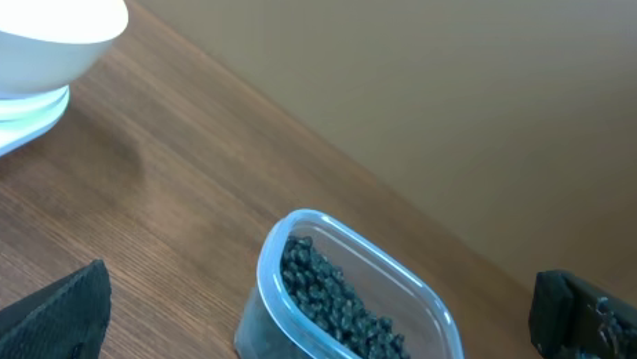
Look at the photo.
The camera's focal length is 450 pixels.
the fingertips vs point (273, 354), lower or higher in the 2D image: higher
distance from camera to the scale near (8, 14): 33.7 cm
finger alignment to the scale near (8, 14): 24.4 cm to the left; 0.9 cm up
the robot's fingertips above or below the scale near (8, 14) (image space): below
